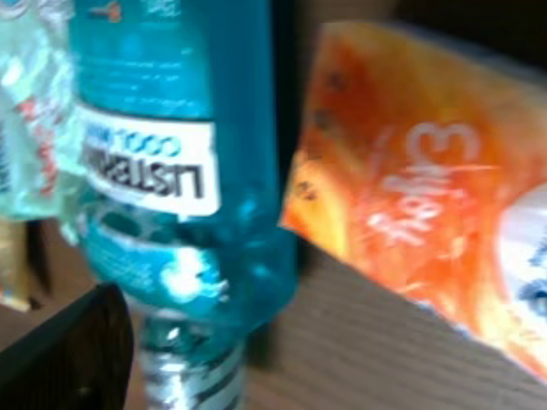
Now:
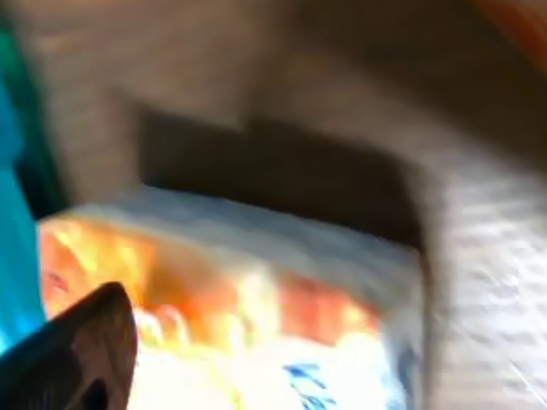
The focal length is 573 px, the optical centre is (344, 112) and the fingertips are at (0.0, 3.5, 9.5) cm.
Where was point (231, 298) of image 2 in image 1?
[533, 130]
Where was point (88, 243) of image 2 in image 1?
[376, 52]
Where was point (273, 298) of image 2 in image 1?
out of view
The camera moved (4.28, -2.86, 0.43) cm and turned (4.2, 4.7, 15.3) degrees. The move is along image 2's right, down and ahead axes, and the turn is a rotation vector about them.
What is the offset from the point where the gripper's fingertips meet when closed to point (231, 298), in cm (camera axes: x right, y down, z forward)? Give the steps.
Same point in image 1: (533, 130)
Lens distortion: small
With the camera's turn undone = (533, 130) rotated by (-4.2, -4.7, -15.3) degrees = (487, 127)
Disparity in x = 487 − 231 = 256 px
Pixels from centre = 487 − 344 = 143 px
Depth = (focal length × move right − pixels from centre × move ahead) / disparity = (573 × 4.28 − 143 × 0.43) / 256 = (2452.44 − 61.49) / 256 = 2390.95 / 256 = 9.3 cm
Right of the camera = (x − centre x) × depth / focal length = (231 − 344) × 9.3 / 573 = -1.8 cm
Down from the camera = (y − centre y) × depth / focal length = (298 − 112) × 9.3 / 573 = 3.0 cm
From the fingertips = (right, down, depth) − fingertips = (-1.8, 3.0, 9.3) − (0.0, 3.5, 9.5) = (-1.8, -0.5, -0.2) cm
Between the fingers? yes
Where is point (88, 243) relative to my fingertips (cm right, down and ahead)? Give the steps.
Same point in image 1: (376, 52)
Lens distortion: small
With the camera's turn undone = (376, 52) rotated by (-4.2, -4.7, -15.3) degrees = (318, 94)
Disparity in x = 318 − 88 = 230 px
Pixels from centre = 318 − 344 = -26 px
Depth = (focal length × move right − pixels from centre × move ahead) / disparity = (573 × 4.28 − (-26) × 0.43) / 230 = (2452.44 − (-11.18)) / 230 = 2463.62 / 230 = 10.7 cm
Right of the camera = (x − centre x) × depth / focal length = (88 − 344) × 10.7 / 573 = -4.8 cm
Down from the camera = (y − centre y) × depth / focal length = (243 − 112) × 10.7 / 573 = 2.4 cm
From the fingertips = (right, down, depth) − fingertips = (-4.8, 2.4, 10.7) − (0.0, 3.5, 9.5) = (-4.8, -1.1, 1.2) cm
Between the fingers? maybe
